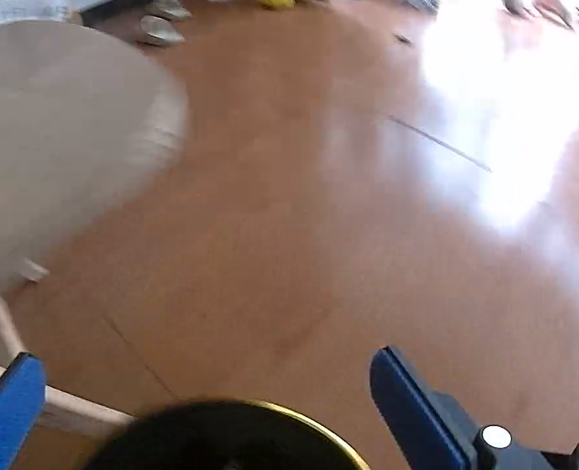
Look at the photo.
The surface at x=532, y=409 is it farther from camera than the surface at x=267, y=108? Answer yes or no.
no

The surface at x=280, y=19 is it farther from camera than the surface at x=515, y=127? Answer yes or no.
yes

The surface at x=253, y=46 is it farther from camera than the surface at x=226, y=12? Answer yes or no.
no

How much is the distance from the surface at x=226, y=12 to the surface at x=253, y=46, in cm? Roughly is fine. Tell me briefly.
The surface at x=226, y=12 and the surface at x=253, y=46 sit about 48 cm from each other.

If I'm looking through this camera, how far away is the surface at x=318, y=93, in cm? Roughly is fine. Tell me briefly.
The surface at x=318, y=93 sits 108 cm from the camera.

How distant is the surface at x=267, y=108 from the surface at x=515, y=127, in cm? Roughly is fine. Tell me briefly.
The straight-line distance between the surface at x=515, y=127 and the surface at x=267, y=108 is 73 cm.

